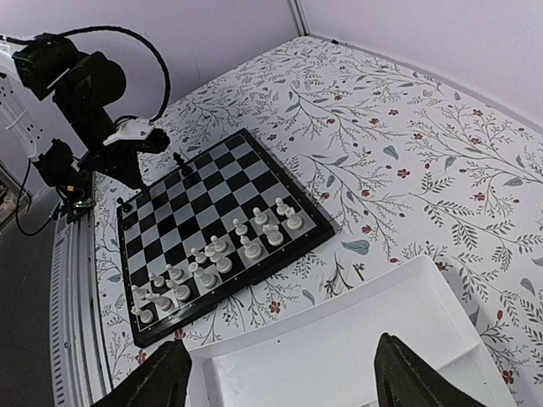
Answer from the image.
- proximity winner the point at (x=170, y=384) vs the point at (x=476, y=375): the point at (x=170, y=384)
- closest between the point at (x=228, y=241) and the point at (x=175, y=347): the point at (x=175, y=347)
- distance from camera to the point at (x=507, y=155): 32.9 centimeters
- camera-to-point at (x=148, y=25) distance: 66.4 centimeters
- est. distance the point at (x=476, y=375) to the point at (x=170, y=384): 26.3 centimeters
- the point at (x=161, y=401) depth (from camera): 7.5 centimeters
